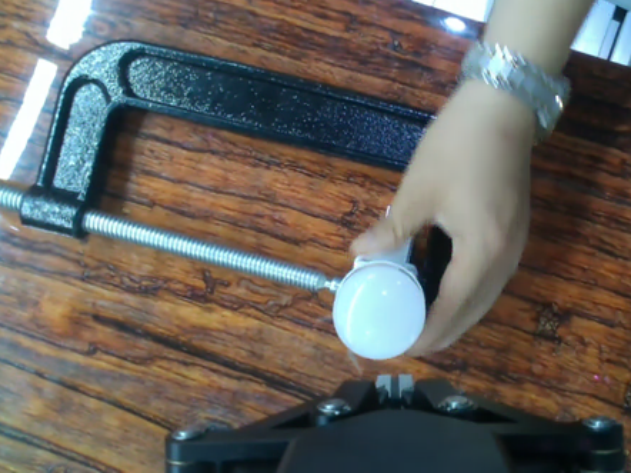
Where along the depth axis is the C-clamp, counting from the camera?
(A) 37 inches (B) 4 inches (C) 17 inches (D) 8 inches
C
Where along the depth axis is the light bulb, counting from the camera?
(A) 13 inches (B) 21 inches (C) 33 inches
A
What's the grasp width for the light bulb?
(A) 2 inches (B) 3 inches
A
